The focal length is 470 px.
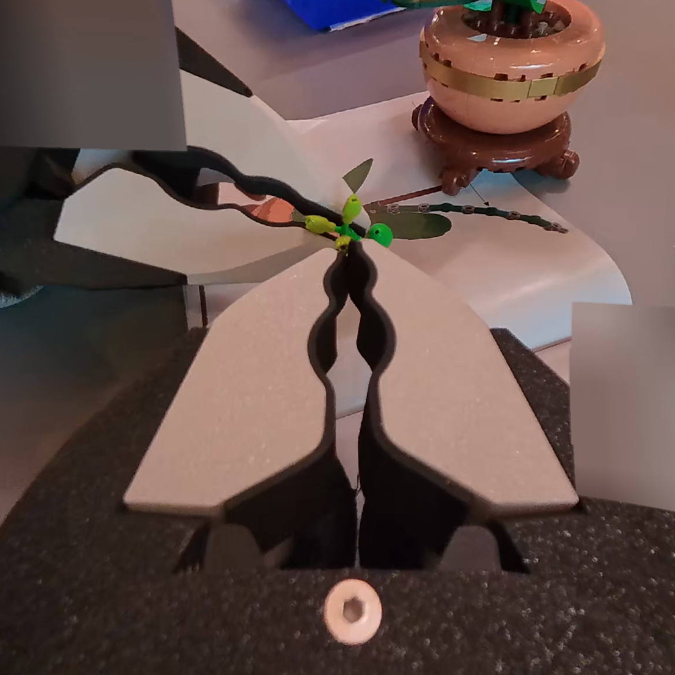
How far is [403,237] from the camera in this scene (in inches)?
8.71

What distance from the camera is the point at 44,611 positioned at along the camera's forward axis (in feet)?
0.189

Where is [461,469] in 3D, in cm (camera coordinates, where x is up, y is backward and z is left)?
(-1.9, -7.0, -1.8)

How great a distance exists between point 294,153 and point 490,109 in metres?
0.105

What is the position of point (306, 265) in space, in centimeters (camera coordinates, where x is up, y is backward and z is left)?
(1.8, -11.2, 0.7)

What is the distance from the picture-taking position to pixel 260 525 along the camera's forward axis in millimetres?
71

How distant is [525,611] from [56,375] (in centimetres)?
20.2

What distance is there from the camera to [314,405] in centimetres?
8.0

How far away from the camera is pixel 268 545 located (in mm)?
76

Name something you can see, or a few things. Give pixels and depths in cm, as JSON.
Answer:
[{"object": "orchid pot", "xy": [512, 77], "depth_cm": 17.9}, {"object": "instruction booklet", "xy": [512, 274], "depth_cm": 19.6}]

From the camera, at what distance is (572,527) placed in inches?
2.47

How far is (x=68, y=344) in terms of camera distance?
21.0 centimetres

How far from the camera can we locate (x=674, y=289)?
19.3cm

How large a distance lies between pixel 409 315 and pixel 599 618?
58 millimetres
